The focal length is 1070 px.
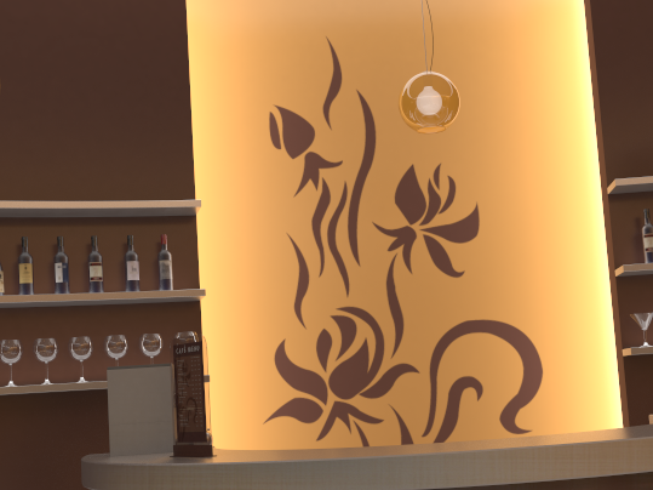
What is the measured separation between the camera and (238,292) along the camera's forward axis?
634cm

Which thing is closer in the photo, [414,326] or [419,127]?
[419,127]

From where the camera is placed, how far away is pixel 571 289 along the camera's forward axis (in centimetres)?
642

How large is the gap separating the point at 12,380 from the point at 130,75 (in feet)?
5.44

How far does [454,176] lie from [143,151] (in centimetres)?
194

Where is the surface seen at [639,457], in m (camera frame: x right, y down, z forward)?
(0.90, 0.61, 3.06)

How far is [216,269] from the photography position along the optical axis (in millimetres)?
6356

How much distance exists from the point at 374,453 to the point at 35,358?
2489 millimetres

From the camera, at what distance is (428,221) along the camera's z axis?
21.1 ft

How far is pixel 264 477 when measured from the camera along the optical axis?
124 inches

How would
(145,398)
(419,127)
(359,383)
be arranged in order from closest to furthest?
1. (145,398)
2. (419,127)
3. (359,383)

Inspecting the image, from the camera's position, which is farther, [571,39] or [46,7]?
[571,39]

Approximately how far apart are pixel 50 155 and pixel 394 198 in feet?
6.76

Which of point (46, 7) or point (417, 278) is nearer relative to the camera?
point (46, 7)

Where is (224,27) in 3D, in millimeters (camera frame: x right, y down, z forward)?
(-615, -1317, 6560)

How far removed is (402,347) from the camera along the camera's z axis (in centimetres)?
633

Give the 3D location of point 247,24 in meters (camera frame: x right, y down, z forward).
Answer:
(-0.48, -1.33, 6.57)

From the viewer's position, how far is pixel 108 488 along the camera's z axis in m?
3.65

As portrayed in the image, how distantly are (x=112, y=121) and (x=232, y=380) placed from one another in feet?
5.49

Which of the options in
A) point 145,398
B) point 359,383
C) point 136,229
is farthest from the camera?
point 359,383

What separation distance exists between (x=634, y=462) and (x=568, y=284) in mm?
3436

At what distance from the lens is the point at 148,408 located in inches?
163

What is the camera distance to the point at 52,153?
5.46 m
